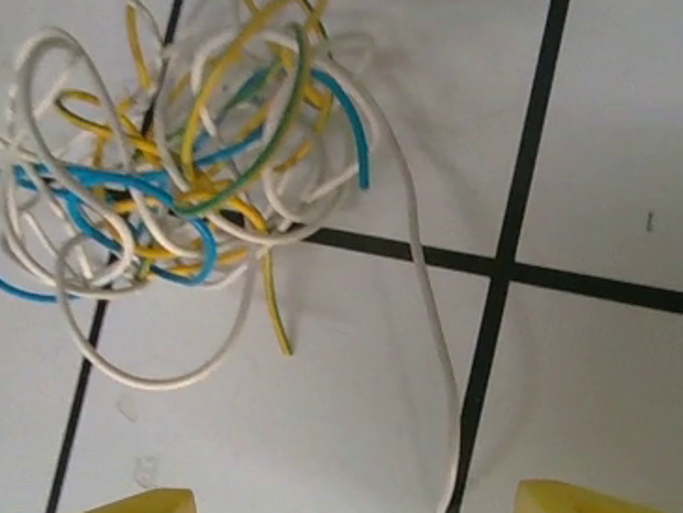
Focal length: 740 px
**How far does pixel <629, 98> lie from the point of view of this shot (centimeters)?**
14 centimeters

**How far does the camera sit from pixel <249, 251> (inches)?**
7 inches

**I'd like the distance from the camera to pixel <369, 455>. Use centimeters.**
15 centimeters

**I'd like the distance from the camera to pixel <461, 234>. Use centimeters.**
15 centimeters

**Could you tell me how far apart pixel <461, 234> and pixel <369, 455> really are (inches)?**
2 inches

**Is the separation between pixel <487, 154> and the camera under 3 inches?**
no

